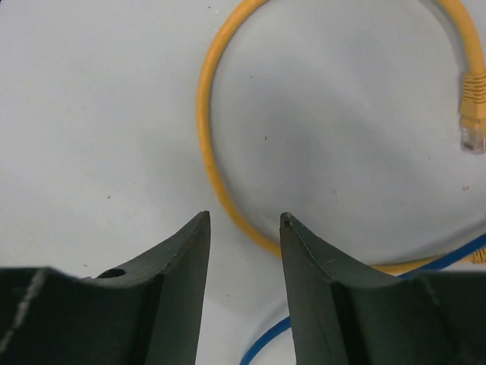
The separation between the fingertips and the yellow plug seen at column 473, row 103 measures 129 mm.
